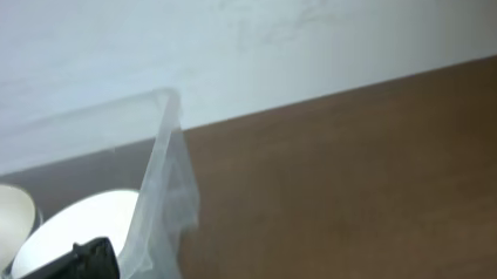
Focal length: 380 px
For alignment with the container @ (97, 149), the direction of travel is left.
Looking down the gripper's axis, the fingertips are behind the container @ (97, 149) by 315 mm.
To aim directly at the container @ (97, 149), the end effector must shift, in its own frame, down.
